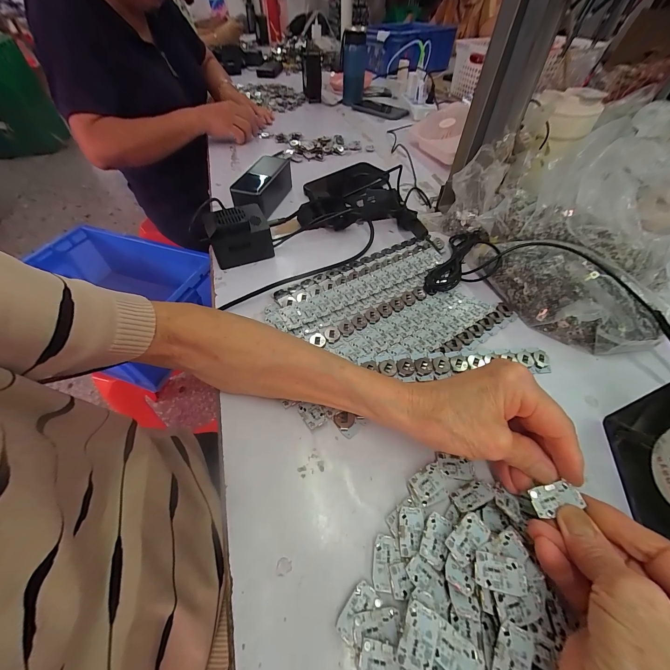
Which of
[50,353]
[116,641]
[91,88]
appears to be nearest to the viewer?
[50,353]

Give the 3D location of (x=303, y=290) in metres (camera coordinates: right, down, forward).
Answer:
(-0.038, -0.053, 0.342)

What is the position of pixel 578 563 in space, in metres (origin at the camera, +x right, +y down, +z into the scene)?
(0.139, 0.130, 0.163)

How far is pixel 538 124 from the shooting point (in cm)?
37.6

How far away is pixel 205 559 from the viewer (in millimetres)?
294

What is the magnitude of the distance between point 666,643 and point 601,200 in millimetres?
423

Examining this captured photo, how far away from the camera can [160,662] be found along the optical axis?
24.9 cm

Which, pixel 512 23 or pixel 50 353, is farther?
pixel 512 23

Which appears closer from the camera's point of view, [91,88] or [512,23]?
[512,23]

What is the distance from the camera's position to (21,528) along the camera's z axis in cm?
17.2

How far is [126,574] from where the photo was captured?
0.246 meters

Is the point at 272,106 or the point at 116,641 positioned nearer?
the point at 116,641

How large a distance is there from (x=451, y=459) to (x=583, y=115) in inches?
19.65

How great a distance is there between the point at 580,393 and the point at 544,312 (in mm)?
88

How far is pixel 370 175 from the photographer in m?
0.542

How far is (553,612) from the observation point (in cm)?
17.5

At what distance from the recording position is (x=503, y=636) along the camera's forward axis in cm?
15.9

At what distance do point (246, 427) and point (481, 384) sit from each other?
0.191 metres

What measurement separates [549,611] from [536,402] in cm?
12.9

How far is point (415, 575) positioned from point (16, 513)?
246 millimetres

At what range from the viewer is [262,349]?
0.232m

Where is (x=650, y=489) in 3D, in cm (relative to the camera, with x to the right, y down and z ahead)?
(22.7, 11.2, 20.5)

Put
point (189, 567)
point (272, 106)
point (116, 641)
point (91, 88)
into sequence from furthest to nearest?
point (272, 106) > point (91, 88) > point (189, 567) > point (116, 641)
